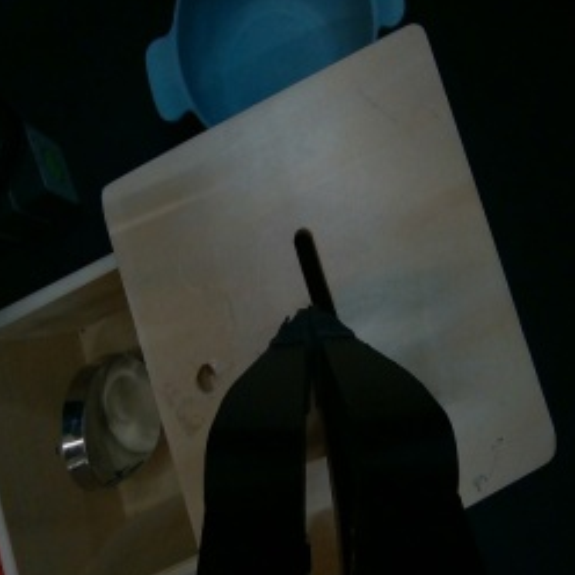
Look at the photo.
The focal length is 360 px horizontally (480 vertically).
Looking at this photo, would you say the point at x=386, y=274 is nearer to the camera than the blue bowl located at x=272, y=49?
yes
